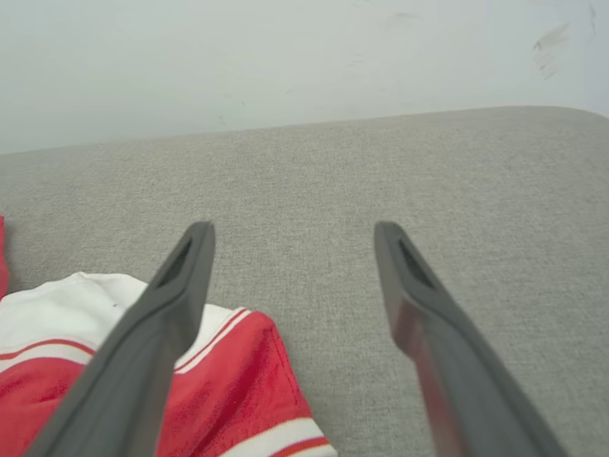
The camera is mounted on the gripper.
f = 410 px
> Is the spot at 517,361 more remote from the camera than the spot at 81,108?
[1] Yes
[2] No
2
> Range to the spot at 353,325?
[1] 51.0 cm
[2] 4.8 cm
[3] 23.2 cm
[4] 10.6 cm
3
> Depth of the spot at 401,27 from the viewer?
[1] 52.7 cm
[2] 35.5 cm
1
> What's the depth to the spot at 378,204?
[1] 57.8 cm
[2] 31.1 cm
2
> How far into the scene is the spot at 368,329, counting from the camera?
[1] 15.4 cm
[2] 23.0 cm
2
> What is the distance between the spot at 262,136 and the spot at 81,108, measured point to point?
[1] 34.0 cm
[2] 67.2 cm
1
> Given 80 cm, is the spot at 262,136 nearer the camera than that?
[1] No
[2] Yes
2
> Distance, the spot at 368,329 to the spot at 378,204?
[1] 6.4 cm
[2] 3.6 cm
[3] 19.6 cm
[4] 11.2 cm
4
